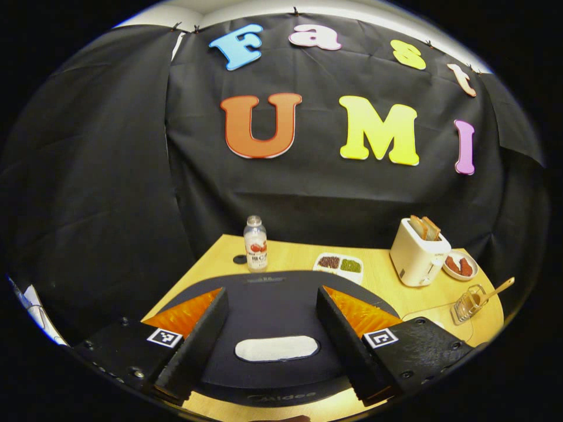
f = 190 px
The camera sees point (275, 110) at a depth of 61.0 cm.
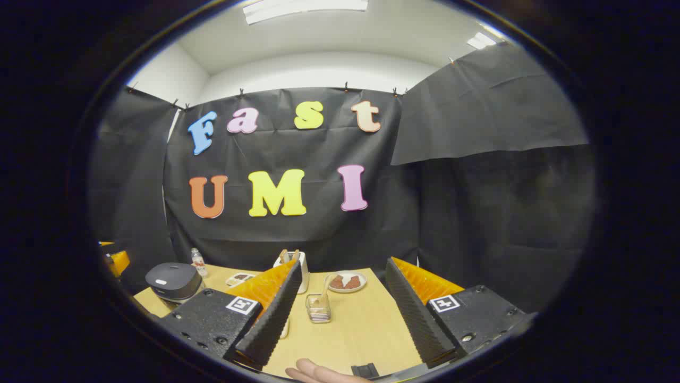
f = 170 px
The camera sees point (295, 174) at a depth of 100.3 cm.
